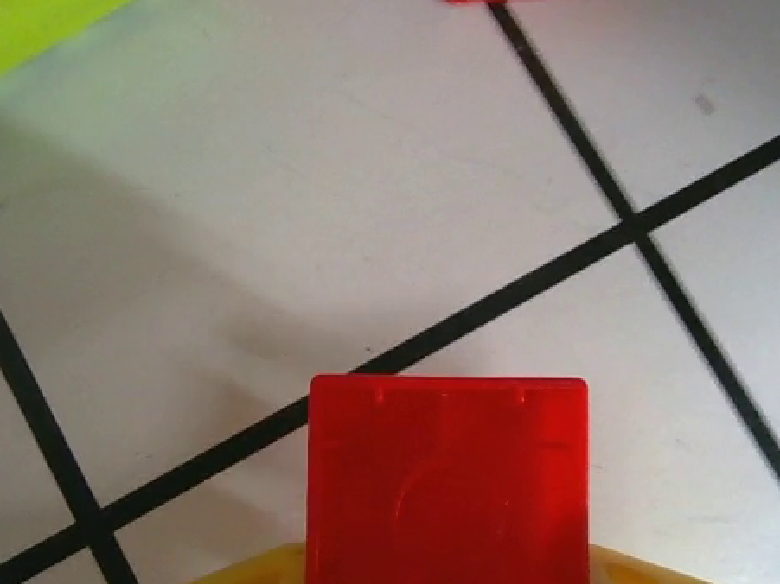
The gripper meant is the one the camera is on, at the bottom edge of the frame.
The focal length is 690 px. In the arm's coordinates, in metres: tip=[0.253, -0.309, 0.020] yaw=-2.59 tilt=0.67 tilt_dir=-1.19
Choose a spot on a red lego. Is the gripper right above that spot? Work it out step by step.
Red lego: at (447, 553)
Where the gripper would land: (432, 581)
Offset right in the image ≈ -0.006 m, after correcting for the viewing angle (in raw pixels, the point is right of the landing spot)
Offset up in the image ≈ 0.009 m
Image right, in the arm's axes = (cos(yaw), sin(yaw)) = (cos(-2.59), sin(-2.59)) = (-0.852, -0.524)
Image up, in the arm's axes = (-sin(yaw), cos(yaw)) = (0.524, -0.852)
Move = offset right × image right + offset up × image up = -0.006 × (-0.852, -0.524) + 0.009 × (0.524, -0.852) = (0.010, -0.005) m
Goal = tip + move = (0.253, -0.309) + (0.010, -0.005) = (0.263, -0.314) m
Distance to move = √(0.010² + (-0.005)²) = 0.011 m
Lined up (within 0.02 m)? 0.011 < 0.02, so yes
